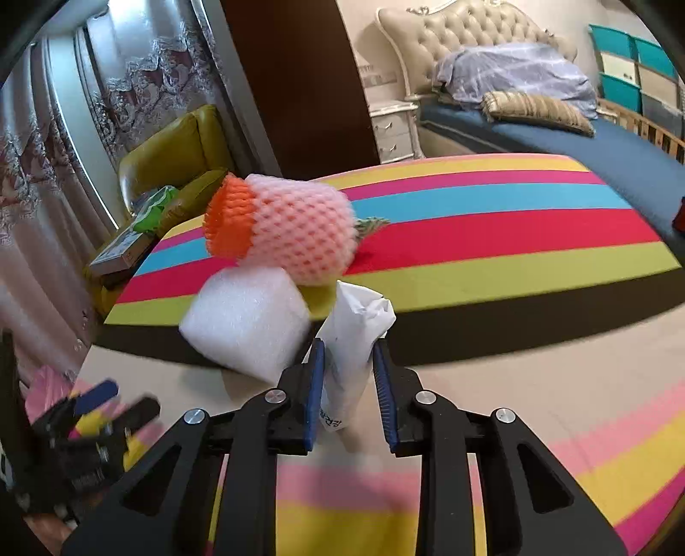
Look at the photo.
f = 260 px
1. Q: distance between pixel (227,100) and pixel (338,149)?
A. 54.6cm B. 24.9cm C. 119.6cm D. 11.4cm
C.
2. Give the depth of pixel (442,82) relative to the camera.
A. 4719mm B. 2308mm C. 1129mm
C.
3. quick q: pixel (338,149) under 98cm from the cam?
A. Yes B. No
A.
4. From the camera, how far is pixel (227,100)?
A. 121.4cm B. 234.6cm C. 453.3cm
A.
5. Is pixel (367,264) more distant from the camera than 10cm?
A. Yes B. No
A.
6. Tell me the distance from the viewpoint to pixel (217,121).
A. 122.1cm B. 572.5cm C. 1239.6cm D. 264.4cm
A.
